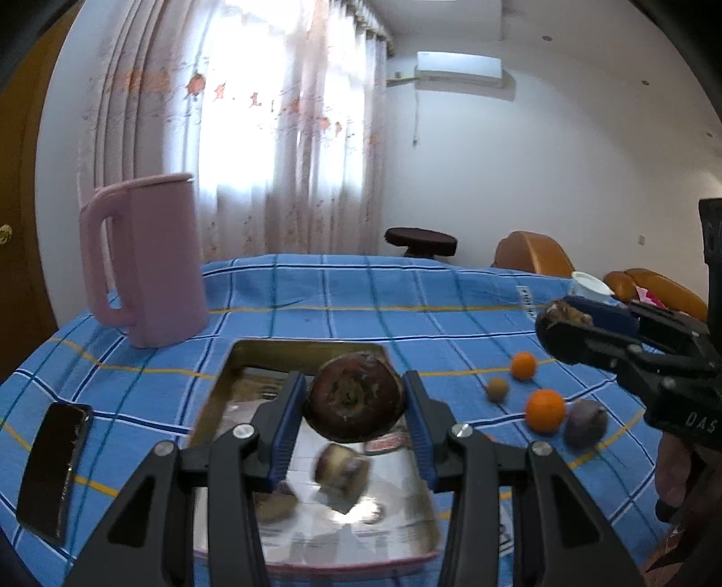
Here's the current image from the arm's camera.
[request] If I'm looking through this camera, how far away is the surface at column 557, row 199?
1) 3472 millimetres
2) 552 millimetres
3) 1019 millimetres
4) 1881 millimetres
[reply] 4) 1881 millimetres
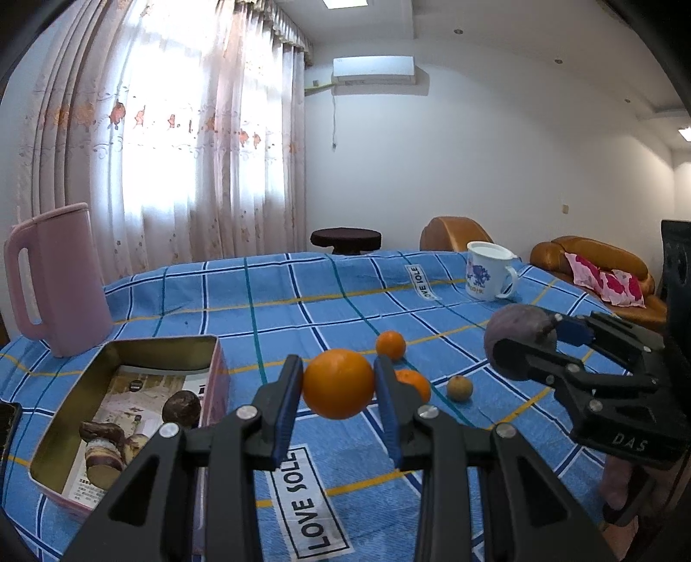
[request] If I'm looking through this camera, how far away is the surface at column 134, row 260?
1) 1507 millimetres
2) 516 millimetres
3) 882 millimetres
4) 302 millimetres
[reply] 3) 882 millimetres
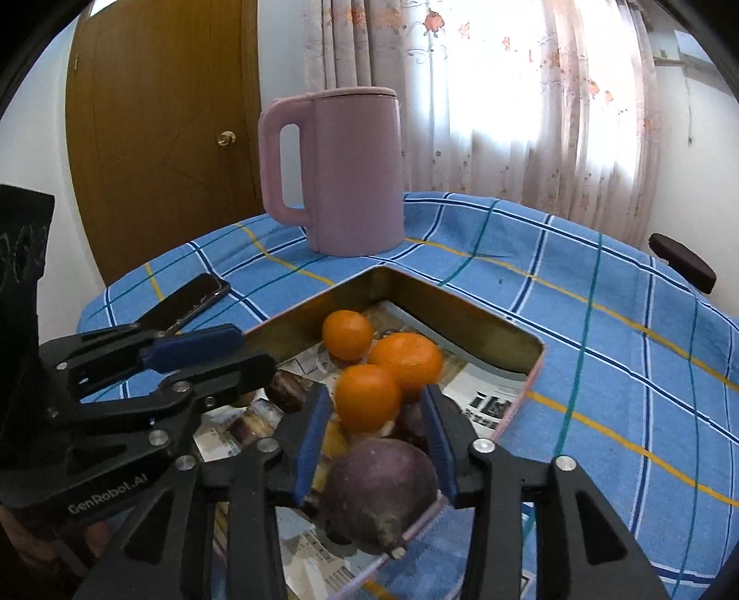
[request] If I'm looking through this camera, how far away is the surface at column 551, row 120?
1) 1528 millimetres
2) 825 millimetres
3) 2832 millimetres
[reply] 2) 825 millimetres
